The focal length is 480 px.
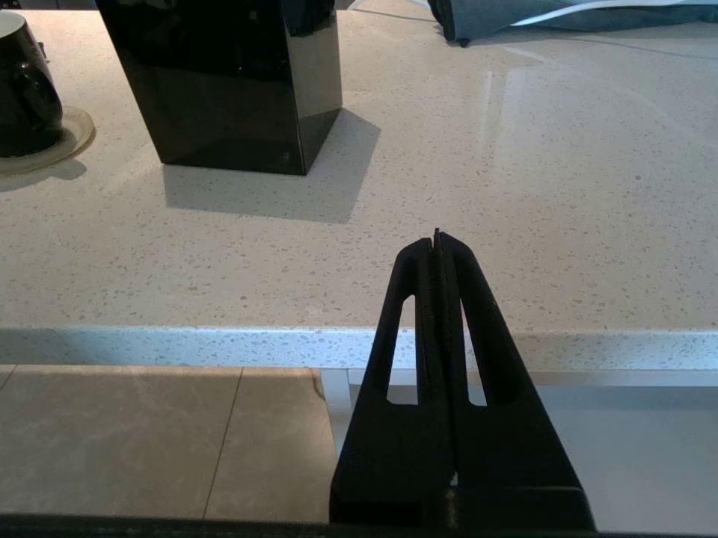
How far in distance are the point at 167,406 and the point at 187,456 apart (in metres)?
0.15

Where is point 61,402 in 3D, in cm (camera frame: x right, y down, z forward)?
(-73.2, 33.0, 124.4)

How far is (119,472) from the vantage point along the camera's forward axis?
3.669ft

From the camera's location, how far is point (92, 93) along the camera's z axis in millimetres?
494

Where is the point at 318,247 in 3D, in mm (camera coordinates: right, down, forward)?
(-26, -14, 319)

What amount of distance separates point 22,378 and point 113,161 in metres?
1.19

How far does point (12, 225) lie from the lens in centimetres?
36.0

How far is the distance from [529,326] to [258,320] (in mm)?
153

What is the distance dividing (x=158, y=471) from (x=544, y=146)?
1.09 metres

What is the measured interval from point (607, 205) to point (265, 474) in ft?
3.23

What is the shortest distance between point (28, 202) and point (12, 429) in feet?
3.60

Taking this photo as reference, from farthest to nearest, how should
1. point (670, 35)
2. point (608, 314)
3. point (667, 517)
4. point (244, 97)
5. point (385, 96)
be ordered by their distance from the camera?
point (667, 517) > point (670, 35) > point (385, 96) > point (244, 97) > point (608, 314)

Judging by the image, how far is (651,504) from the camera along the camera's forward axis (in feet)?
3.22

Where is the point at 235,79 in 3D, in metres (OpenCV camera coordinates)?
(-0.084, -0.129, 0.335)

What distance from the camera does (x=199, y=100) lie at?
0.35 m

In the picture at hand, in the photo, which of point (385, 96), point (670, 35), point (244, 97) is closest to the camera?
point (244, 97)

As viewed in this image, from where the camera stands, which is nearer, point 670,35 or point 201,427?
point 670,35

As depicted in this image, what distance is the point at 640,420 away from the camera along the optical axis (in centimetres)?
107.1

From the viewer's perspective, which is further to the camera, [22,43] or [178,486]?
[178,486]

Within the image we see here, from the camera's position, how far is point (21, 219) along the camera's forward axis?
363mm

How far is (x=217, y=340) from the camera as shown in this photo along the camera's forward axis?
0.28m

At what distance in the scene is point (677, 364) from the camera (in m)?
0.27

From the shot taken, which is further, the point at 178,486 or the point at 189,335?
the point at 178,486
